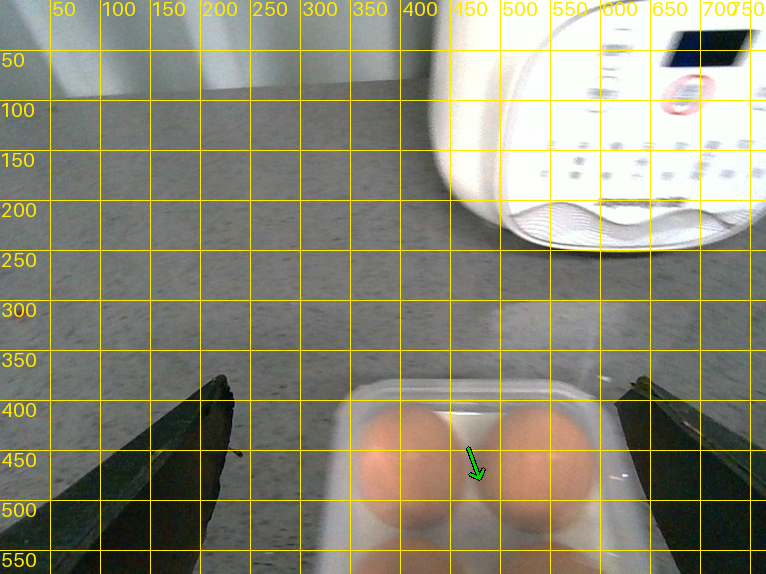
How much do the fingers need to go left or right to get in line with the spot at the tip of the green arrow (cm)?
right by 2.5 cm
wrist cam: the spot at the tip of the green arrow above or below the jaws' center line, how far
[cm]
down by 7.0 cm
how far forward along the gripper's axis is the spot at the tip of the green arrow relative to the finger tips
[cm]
approximately 3.5 cm
